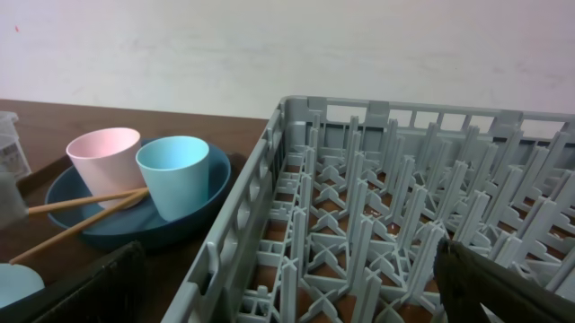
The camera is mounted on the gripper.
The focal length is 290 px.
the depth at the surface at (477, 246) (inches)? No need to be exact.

12

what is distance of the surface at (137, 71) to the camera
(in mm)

626

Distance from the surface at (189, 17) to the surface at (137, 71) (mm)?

175

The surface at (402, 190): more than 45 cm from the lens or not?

nope

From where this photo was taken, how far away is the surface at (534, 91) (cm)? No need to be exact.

53

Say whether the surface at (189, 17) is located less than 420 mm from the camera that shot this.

nope

